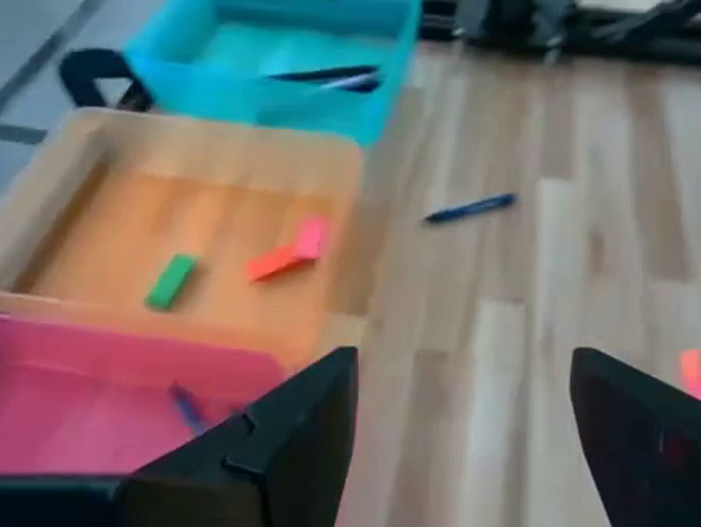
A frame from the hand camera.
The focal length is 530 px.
Getting the TCP in line with the pink bin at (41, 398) takes 28.6 centimetres to the left and 14.8 centimetres down.
From the end effector fingertips to the blue crayon at (504, 199) it is 38.0 centimetres.
The horizontal offset in the image from the tool tip to the green eraser is 21.6 centimetres to the left.
Along the camera's viewing axis, the pink bin is 36.9 centimetres out.
The along-axis distance from the fingertips to the green eraser works out to 28.7 centimetres.
